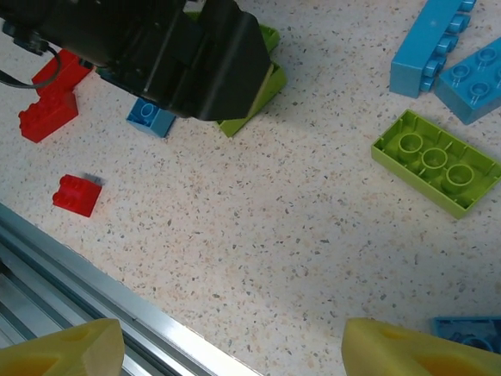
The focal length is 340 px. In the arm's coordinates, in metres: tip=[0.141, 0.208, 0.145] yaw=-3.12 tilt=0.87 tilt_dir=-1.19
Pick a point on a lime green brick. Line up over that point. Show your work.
Lime green brick: at (441, 166)
Where the gripper would land: (316, 331)
Error right in the image ≈ 0.082 m
Error up in the image ≈ 0.088 m
Image right, in the arm's axes = (cos(yaw), sin(yaw)) = (cos(-3.12), sin(-3.12)) = (-1.000, -0.022)
Image up, in the arm's axes = (-sin(yaw), cos(yaw)) = (0.022, -1.000)
Move = error right × image right + error up × image up = 0.082 × (-1.000, -0.022) + 0.088 × (0.022, -1.000) = (-0.080, -0.090) m
Goal = tip + move = (0.141, 0.208) + (-0.080, -0.090) = (0.061, 0.118) m
Length of the move = √((-0.080)² + (-0.090)²) = 0.120 m
Lined up before moving (within 0.02 m)? 0.120 ≥ 0.02, so no
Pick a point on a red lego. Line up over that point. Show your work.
Red lego: at (77, 196)
Where the gripper would land: (316, 331)
Error right in the image ≈ -0.197 m
Error up in the image ≈ 0.116 m
Image right, in the arm's axes = (cos(yaw), sin(yaw)) = (cos(-3.12), sin(-3.12)) = (-1.000, -0.022)
Image up, in the arm's axes = (-sin(yaw), cos(yaw)) = (0.022, -1.000)
Move = error right × image right + error up × image up = -0.197 × (-1.000, -0.022) + 0.116 × (0.022, -1.000) = (0.200, -0.112) m
Goal = tip + move = (0.141, 0.208) + (0.200, -0.112) = (0.341, 0.096) m
Length of the move = √(0.200² + (-0.112)²) = 0.229 m
Lined up before moving (within 0.02 m)? 0.229 ≥ 0.02, so no
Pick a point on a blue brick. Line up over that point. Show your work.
Blue brick: at (419, 59)
Where the gripper would land: (316, 331)
Error right in the image ≈ 0.082 m
Error up in the image ≈ 0.153 m
Image right, in the arm's axes = (cos(yaw), sin(yaw)) = (cos(-3.12), sin(-3.12)) = (-1.000, -0.022)
Image up, in the arm's axes = (-sin(yaw), cos(yaw)) = (0.022, -1.000)
Move = error right × image right + error up × image up = 0.082 × (-1.000, -0.022) + 0.153 × (0.022, -1.000) = (-0.079, -0.155) m
Goal = tip + move = (0.141, 0.208) + (-0.079, -0.155) = (0.062, 0.053) m
Length of the move = √((-0.079)² + (-0.155)²) = 0.174 m
Lined up before moving (within 0.02 m)? 0.174 ≥ 0.02, so no
